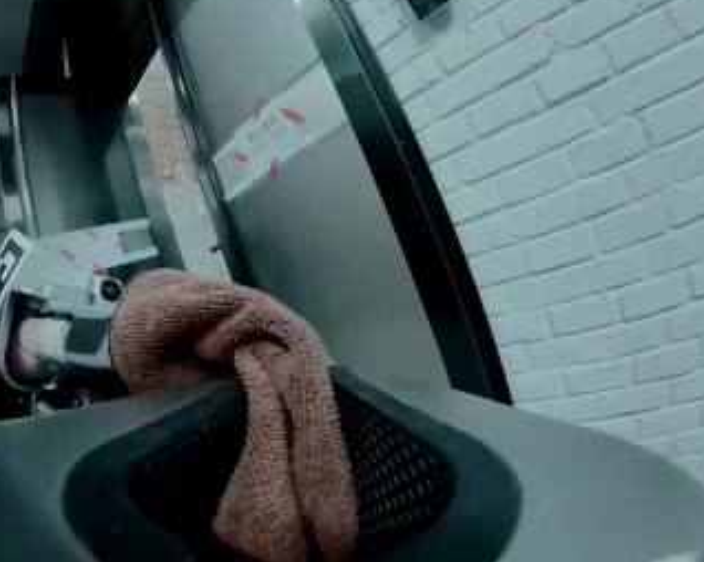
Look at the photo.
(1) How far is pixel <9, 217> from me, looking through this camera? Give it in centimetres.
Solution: 123.1 centimeters
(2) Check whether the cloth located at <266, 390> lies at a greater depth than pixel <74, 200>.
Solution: nope
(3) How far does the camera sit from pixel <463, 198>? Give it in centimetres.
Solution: 59.0 centimeters
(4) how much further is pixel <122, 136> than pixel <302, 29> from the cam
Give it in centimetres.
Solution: 95.9 centimeters
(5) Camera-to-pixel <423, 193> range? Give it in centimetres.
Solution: 59.6 centimeters
